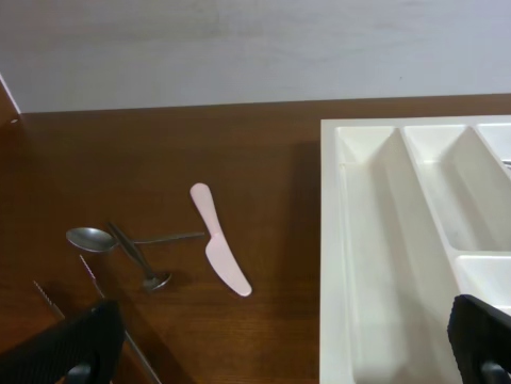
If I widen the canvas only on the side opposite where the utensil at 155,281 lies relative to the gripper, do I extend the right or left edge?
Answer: right
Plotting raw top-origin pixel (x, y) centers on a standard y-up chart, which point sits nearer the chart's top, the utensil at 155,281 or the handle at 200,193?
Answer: the utensil
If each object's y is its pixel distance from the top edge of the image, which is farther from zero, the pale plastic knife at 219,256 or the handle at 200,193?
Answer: the pale plastic knife
